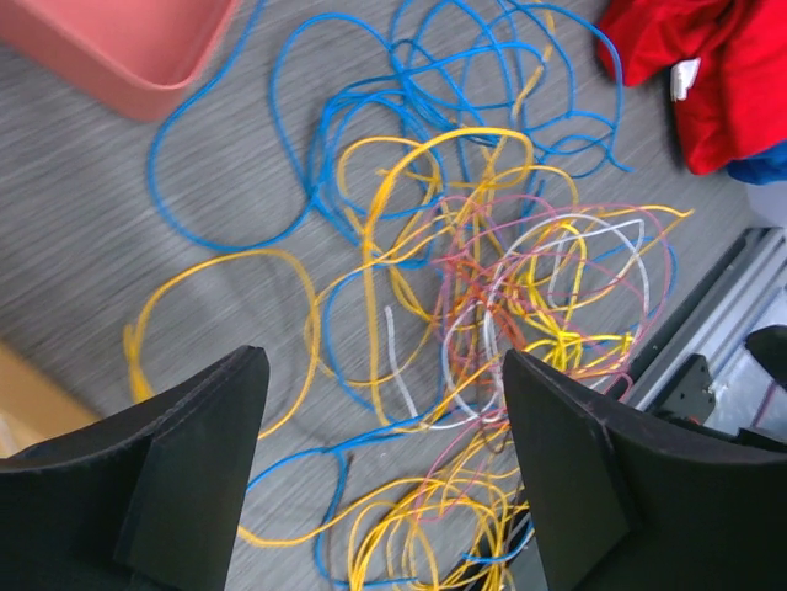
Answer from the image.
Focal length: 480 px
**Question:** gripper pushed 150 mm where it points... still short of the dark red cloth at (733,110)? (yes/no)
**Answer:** yes

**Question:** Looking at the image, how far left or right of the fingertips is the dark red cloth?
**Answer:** right: 261 mm

